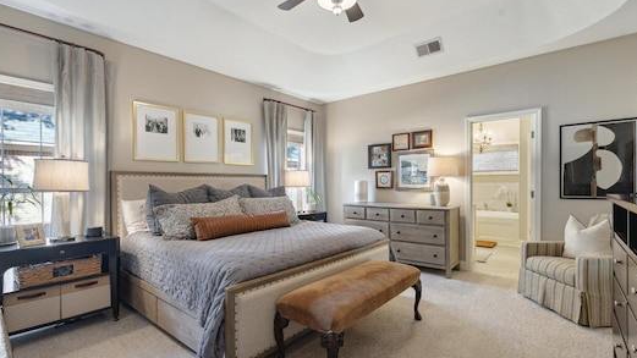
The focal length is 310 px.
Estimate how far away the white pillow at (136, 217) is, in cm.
329.5
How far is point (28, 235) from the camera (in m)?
2.551
